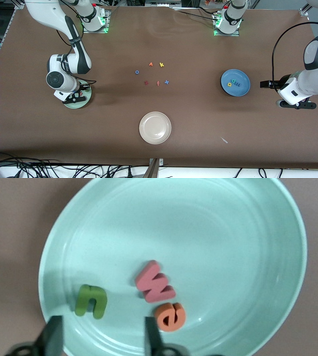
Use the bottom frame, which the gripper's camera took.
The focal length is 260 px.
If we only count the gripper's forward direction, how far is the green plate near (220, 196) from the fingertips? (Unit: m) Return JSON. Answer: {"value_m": 0.034}
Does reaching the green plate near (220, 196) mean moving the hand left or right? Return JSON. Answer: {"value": "right"}
